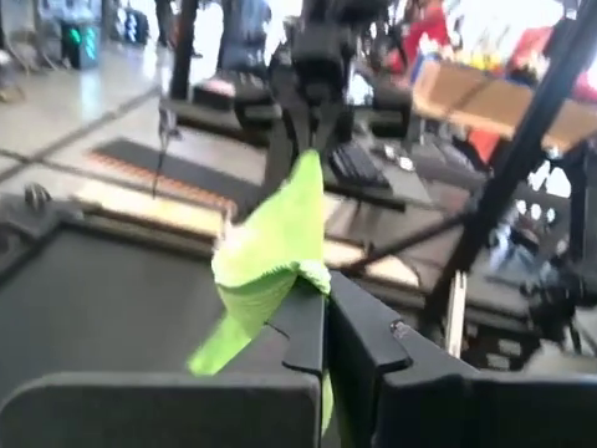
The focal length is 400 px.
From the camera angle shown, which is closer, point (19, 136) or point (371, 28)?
point (371, 28)

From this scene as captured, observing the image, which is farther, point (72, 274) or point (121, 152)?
point (121, 152)

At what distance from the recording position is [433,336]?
730mm

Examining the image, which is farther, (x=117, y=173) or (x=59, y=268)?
(x=117, y=173)

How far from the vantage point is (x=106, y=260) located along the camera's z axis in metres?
0.673

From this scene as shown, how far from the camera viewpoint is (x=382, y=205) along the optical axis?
3.655ft

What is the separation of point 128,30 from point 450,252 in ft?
15.015

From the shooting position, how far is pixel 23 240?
0.644 metres

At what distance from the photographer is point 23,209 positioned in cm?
71.0

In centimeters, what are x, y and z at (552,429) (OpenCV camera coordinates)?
(2.3, 1.8, 3.6)

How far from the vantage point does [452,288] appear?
765mm

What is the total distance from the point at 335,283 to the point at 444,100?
248.3 cm

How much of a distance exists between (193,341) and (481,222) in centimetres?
52.3

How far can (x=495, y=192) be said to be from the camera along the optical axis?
2.256 ft

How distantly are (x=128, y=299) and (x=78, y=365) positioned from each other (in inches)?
5.24

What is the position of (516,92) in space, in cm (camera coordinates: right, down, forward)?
(119.2, -71.8, 223.7)

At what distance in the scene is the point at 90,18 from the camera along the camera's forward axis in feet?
12.422
